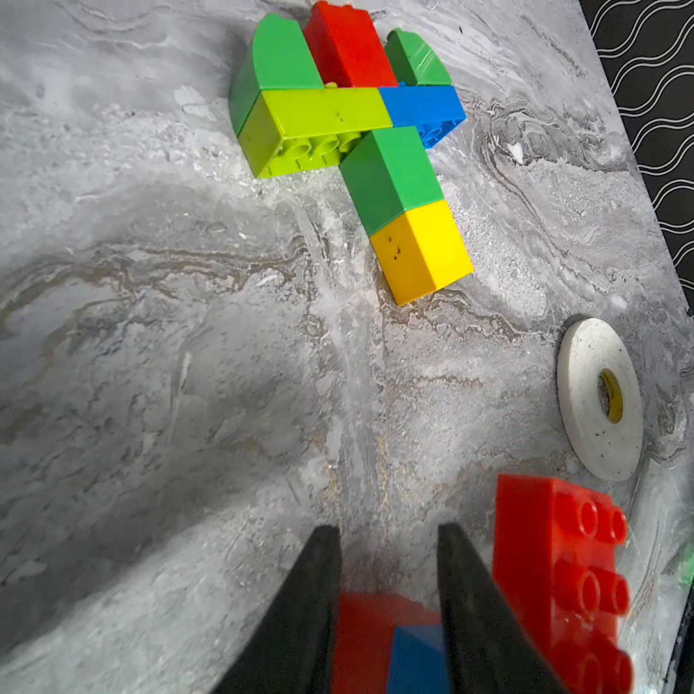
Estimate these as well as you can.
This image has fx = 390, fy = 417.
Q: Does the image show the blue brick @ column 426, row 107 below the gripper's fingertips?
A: No.
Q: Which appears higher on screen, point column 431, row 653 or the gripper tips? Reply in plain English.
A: The gripper tips are higher in the 2D image.
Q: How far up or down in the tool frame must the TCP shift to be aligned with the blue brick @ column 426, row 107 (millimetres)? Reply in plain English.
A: Go 93 millimeters up.
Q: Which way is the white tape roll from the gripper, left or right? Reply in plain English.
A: Confirmed: right.
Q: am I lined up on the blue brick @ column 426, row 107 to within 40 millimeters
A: No.
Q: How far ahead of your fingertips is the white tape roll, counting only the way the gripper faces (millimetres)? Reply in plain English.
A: Something like 196 millimeters.
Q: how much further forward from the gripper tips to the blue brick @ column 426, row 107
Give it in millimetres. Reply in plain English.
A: 175 millimeters more.
